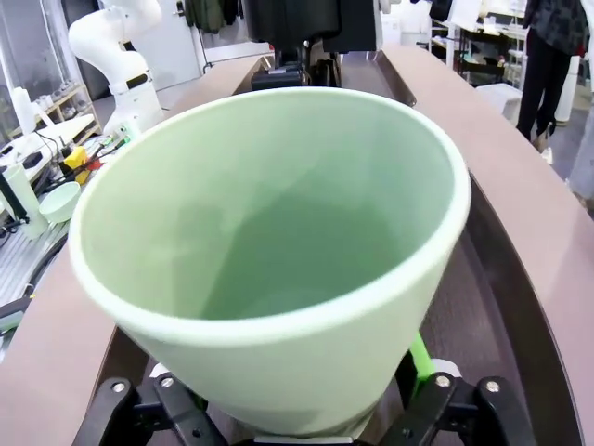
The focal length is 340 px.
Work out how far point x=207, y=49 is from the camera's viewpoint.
143.8 in from the camera.
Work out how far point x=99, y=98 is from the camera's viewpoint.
172.0 in from the camera.
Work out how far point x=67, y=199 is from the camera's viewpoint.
23.7 in from the camera.
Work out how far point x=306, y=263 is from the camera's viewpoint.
5.7 in from the camera.
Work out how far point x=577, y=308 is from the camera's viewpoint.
7.7 in from the camera.
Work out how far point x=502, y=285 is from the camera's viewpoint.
8.4 in from the camera.
